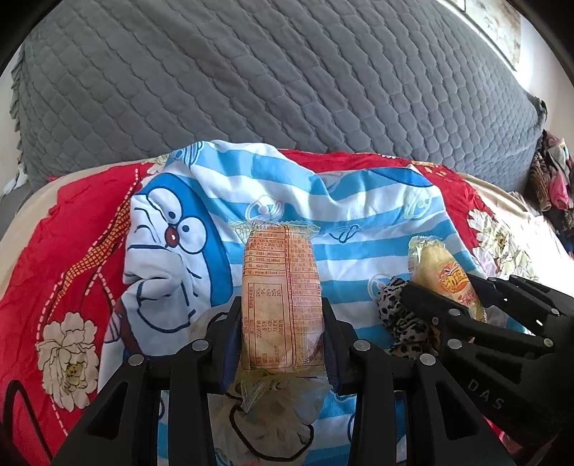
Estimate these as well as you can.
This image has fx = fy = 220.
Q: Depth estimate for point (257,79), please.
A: 31.3 centimeters.
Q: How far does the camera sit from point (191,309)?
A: 16.2 centimeters.
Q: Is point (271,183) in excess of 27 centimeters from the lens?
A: No.
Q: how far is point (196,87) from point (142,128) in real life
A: 12.9 centimeters.
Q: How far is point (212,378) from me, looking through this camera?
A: 6.2 centimeters.
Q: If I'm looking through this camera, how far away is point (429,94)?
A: 35.8 centimeters.
